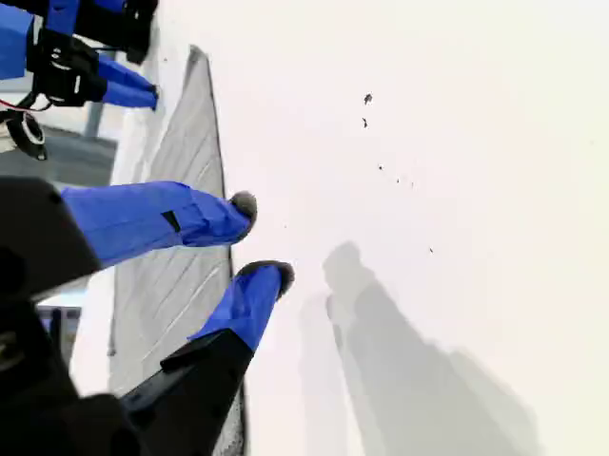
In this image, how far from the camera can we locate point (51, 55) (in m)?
0.432

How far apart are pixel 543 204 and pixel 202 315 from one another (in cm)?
20.4

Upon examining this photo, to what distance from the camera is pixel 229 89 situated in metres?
0.289

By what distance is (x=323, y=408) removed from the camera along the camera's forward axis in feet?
0.503

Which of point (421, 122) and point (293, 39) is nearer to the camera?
point (421, 122)

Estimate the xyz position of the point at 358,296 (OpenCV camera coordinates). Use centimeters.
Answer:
(1.7, 2.4, 14.8)

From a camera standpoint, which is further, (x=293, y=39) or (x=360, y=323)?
(x=293, y=39)

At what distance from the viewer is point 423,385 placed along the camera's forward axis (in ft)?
0.392

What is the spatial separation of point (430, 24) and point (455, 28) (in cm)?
1.1

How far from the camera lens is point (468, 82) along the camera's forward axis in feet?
0.403

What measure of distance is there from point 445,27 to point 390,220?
0.204 ft

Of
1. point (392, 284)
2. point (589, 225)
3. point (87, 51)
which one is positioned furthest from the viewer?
point (87, 51)

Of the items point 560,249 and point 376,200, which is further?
point 376,200

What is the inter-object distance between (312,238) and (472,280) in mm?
77

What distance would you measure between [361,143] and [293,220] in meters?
0.050

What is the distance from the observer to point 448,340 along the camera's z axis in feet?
0.378

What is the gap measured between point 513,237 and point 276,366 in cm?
11.5

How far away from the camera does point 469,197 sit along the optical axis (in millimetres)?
116

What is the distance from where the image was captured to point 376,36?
161 mm

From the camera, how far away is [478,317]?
4.29 inches

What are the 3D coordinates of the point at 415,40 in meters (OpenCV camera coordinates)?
(0.036, -0.062, 0.144)

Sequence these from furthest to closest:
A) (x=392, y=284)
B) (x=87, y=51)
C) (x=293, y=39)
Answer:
1. (x=87, y=51)
2. (x=293, y=39)
3. (x=392, y=284)

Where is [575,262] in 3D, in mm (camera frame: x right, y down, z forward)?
(57, 8, 92)
